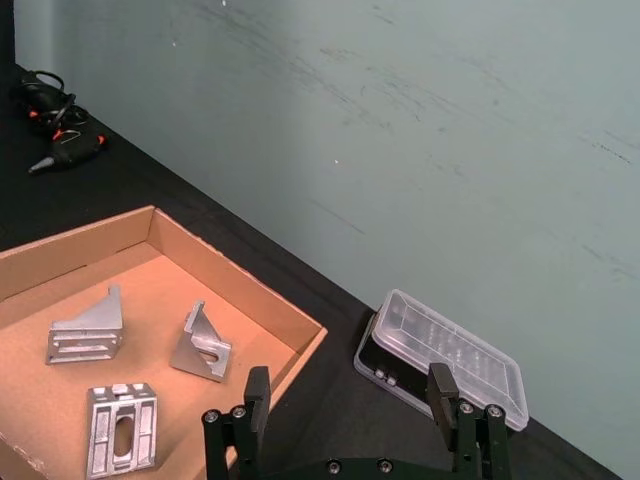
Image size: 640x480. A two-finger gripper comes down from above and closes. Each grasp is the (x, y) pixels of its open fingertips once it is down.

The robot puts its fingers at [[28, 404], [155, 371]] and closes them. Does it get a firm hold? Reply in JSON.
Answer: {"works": false, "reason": "misses"}

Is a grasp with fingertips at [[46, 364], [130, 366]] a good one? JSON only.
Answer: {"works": false, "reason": "slips"}

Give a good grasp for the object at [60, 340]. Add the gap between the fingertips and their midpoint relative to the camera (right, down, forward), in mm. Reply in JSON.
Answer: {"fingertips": [[20, 364], [137, 304]], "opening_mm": 87, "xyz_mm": [-163, 63, 274]}

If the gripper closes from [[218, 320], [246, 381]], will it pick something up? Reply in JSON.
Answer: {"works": false, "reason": "slips"}

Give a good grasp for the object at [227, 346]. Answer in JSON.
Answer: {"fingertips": [[163, 366], [229, 325]]}

